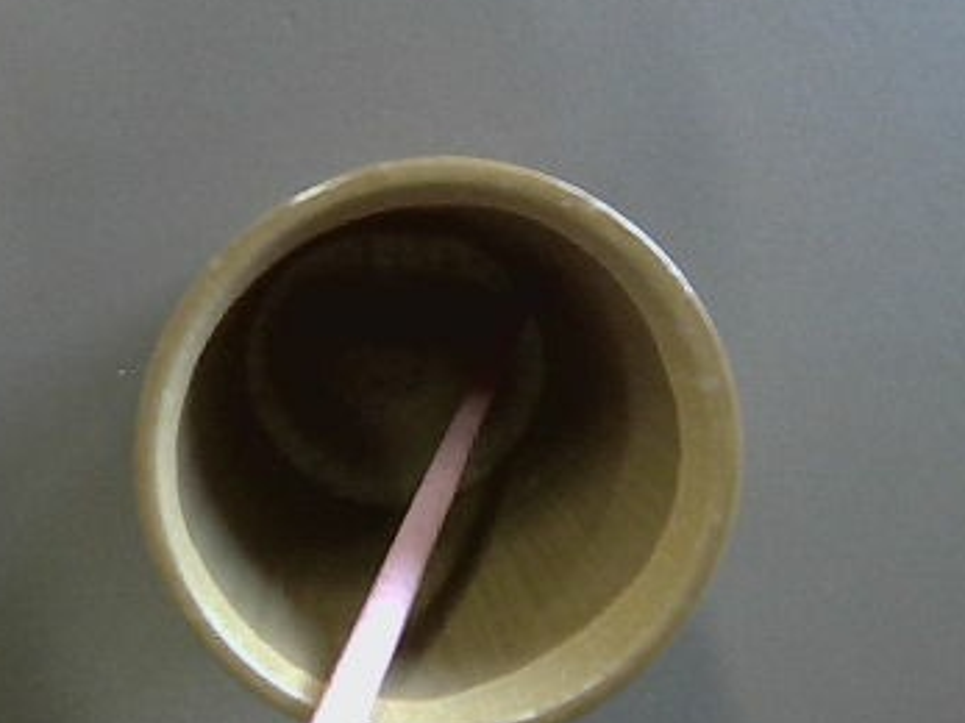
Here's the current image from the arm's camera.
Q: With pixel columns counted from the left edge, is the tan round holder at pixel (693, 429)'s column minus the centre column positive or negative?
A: Positive
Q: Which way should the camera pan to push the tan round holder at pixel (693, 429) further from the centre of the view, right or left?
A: Left
